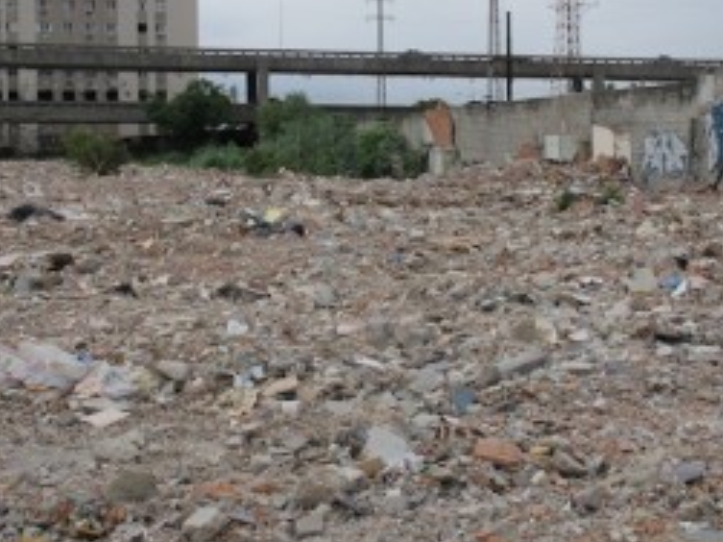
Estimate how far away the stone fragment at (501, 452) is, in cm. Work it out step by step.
Opposite edges: (472, 450), (525, 457)
Real size ≈ 25.4 cm
Apparent size = √((525 − 472)² + (457 − 450)²) = 53 px
Focal length ≈ 1210 px
Distance = focal length × real size / apparent size = 1210 × 25.4 / 53 = 579.9 cm
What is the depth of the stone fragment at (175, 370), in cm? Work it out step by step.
Opposite edges: (154, 367), (191, 371)
Real size ≈ 24.4 cm
Apparent size = √((191 − 154)² + (371 − 367)²) = 37 px
Distance = focal length × real size / apparent size = 1210 × 24.4 / 37 = 797.9 cm
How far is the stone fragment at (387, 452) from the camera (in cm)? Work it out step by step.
Opposite edges: (360, 458), (421, 458)
Real size ≈ 30.5 cm
Apparent size = 421 − 360 = 61 px
Distance = focal length × real size / apparent size = 1210 × 30.5 / 61 = 605.0 cm
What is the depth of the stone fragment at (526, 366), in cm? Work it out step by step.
Opposite edges: (497, 372), (549, 355)
Real size ≈ 34.2 cm
Apparent size = √((549 − 497)² + (372 − 355)²) = 55 px
Distance = focal length × real size / apparent size = 1210 × 34.2 / 55 = 752.4 cm
